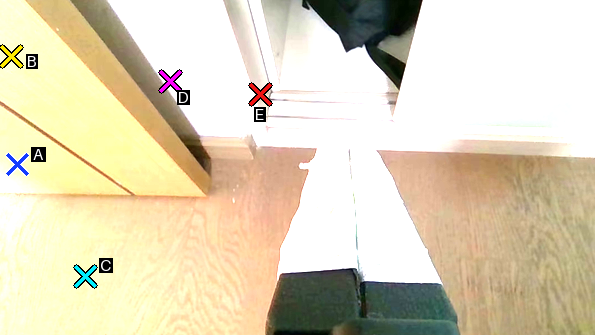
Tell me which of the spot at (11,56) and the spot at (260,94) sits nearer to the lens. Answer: the spot at (11,56)
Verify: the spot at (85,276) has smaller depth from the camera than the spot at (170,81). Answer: no
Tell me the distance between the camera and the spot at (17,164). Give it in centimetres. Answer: 67.6cm
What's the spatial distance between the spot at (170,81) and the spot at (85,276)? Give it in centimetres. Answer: 42.3cm
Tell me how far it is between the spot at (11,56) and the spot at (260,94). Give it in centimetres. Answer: 37.9cm
